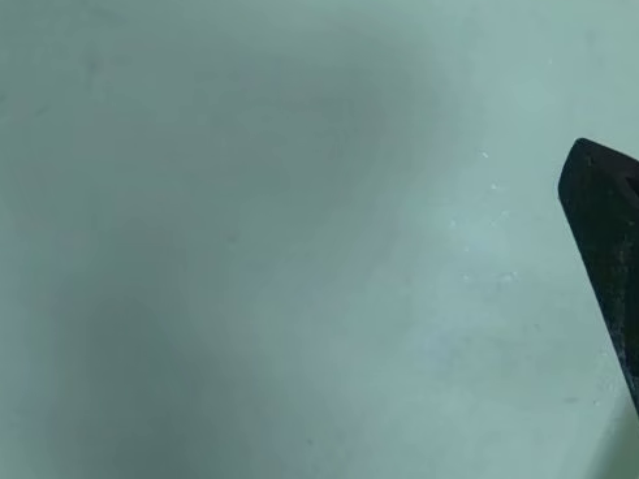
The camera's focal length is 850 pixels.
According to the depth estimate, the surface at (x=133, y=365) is 0.219 m from the camera.
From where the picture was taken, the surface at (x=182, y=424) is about 0.220 m away.
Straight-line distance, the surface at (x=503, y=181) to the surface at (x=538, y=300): 0.031 m.
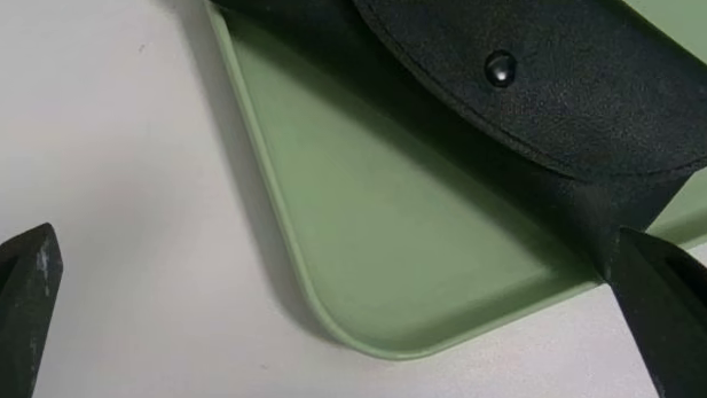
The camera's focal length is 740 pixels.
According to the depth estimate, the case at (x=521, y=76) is 0.219 m from the camera.
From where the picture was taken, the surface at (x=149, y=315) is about 0.220 m away.
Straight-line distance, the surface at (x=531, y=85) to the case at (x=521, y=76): 0.004 m.
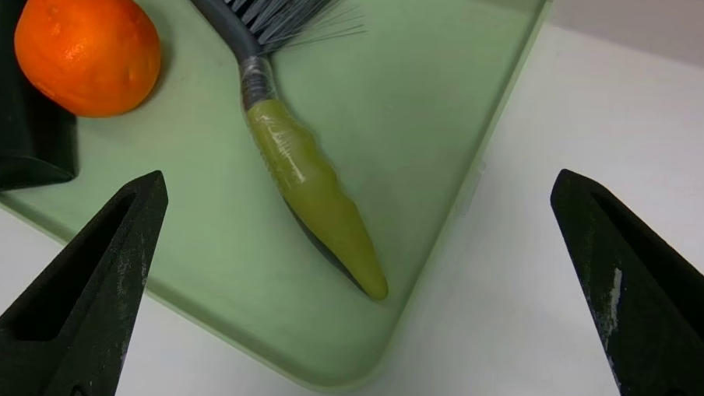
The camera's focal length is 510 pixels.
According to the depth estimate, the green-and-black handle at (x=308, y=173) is 0.250 m from the camera.
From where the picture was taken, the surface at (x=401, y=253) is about 0.260 m away.
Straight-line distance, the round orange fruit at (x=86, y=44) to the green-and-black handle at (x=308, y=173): 0.131 m.
